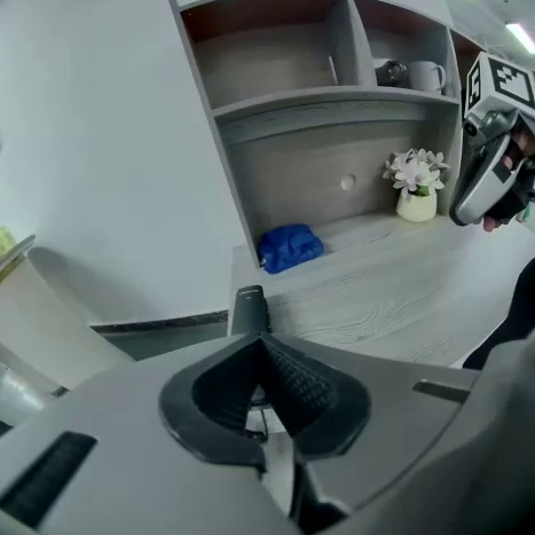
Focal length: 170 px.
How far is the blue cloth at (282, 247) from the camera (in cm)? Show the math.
Actual size: about 13.2 cm
Edges: (260, 257), (314, 235)
Size in the image = sqrt((314 - 260)^2 + (257 - 235)^2) = 58 px
Distance from the camera = focal length * actual size / size in the image = 170 * 13.2 / 58 = 38.7 cm
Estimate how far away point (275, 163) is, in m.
0.412
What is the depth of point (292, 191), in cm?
45.8
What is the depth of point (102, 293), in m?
0.696
